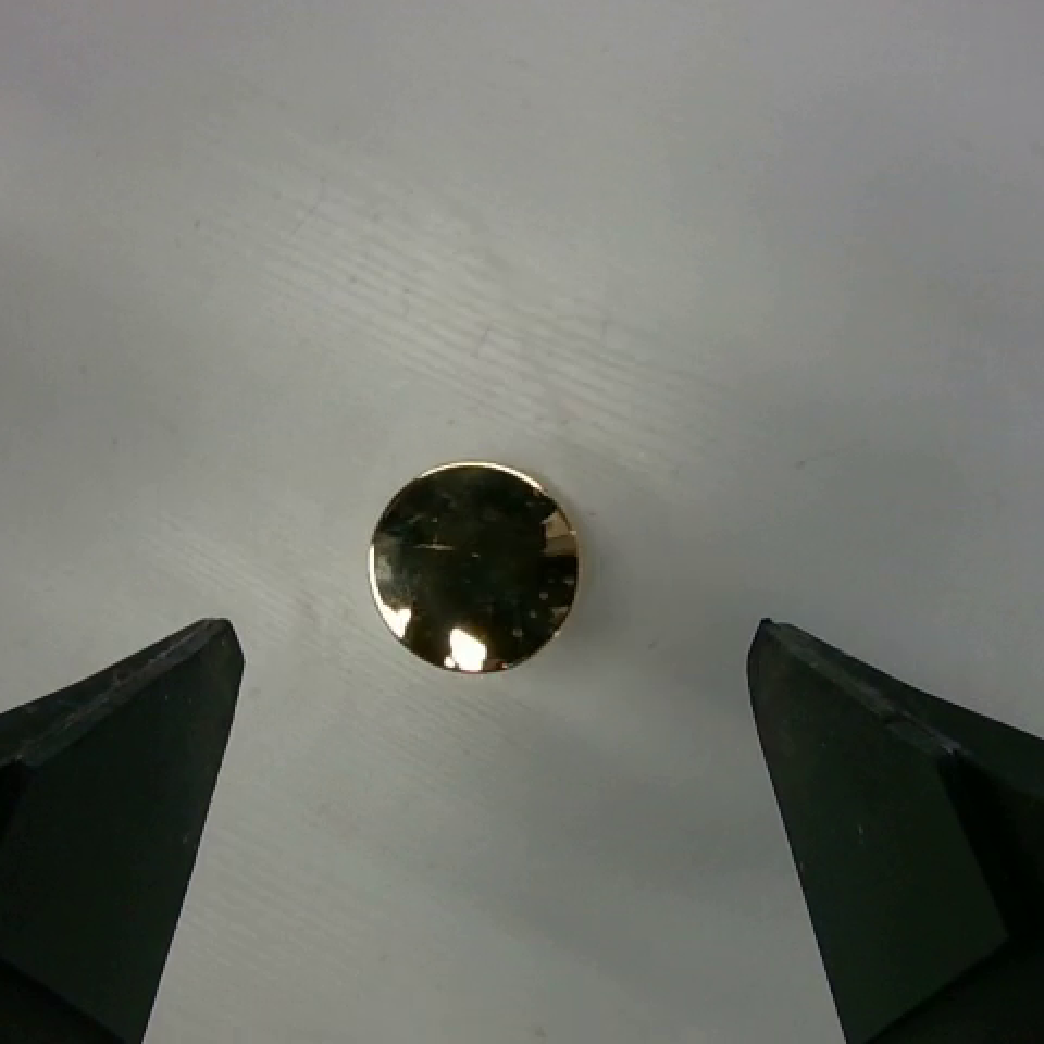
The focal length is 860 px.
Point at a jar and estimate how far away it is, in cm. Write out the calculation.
Position in the image: (475, 568)
Endpoints: (474, 464), (474, 673)
Size in the image = 673 - 464 = 209 px
Real size ≈ 5.6 cm
Depth = focal length * real size / size in the image = 860 * 5.6 / 209 = 23.0 cm
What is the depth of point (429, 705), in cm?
26.6
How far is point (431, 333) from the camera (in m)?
0.261
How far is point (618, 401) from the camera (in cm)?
25.5
